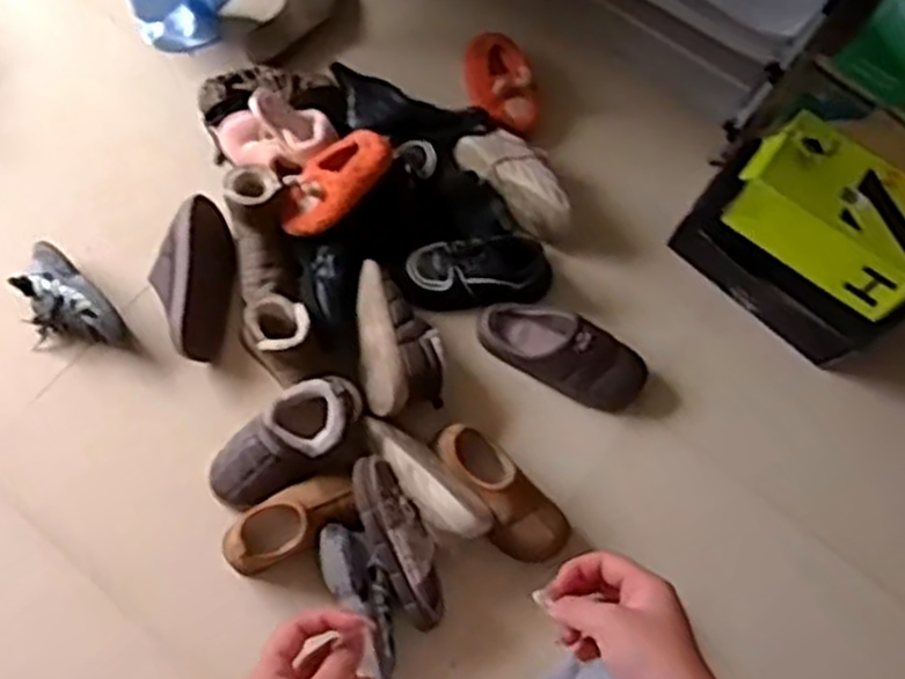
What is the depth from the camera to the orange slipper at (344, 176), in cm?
155.8
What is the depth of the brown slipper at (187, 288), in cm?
155.9
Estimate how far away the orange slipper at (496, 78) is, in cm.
175.3
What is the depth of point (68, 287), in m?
1.507
